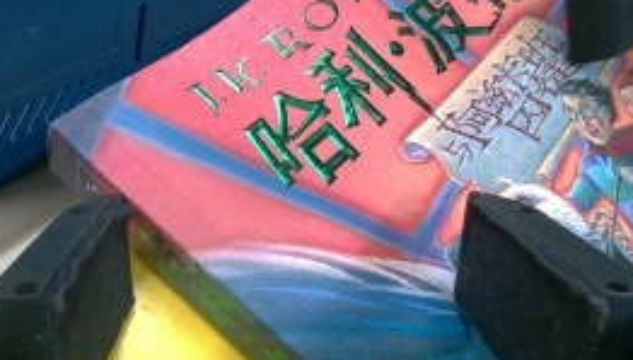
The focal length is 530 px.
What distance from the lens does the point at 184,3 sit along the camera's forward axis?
18.8cm

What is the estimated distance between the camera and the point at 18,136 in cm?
15.8

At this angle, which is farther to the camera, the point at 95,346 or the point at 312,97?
the point at 312,97

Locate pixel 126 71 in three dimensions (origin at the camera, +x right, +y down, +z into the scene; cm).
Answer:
(-6.9, -4.0, 18.5)

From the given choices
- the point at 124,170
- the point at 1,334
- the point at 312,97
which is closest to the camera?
the point at 1,334

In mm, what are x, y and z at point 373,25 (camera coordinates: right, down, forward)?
(14, -39, 137)

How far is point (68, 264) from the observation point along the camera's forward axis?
0.067 metres

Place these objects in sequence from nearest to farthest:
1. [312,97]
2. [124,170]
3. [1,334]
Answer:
[1,334] → [124,170] → [312,97]

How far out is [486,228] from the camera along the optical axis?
8.8cm

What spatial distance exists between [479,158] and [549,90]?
0.039 meters

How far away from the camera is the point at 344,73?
0.121 metres

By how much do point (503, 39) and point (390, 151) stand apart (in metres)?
0.062

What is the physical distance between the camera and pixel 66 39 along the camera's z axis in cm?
14.9

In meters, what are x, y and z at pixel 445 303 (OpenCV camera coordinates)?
(0.022, 0.022, 0.096)

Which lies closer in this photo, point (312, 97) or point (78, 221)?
point (78, 221)

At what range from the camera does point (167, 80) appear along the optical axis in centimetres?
9.6

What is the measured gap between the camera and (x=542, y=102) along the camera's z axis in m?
0.158

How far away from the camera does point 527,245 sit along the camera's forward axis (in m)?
0.079

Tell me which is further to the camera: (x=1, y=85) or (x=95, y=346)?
(x=1, y=85)

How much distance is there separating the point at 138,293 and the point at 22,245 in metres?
0.086

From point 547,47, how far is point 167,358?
0.142 meters

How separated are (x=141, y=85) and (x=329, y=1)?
0.191ft

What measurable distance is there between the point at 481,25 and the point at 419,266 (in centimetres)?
9.3
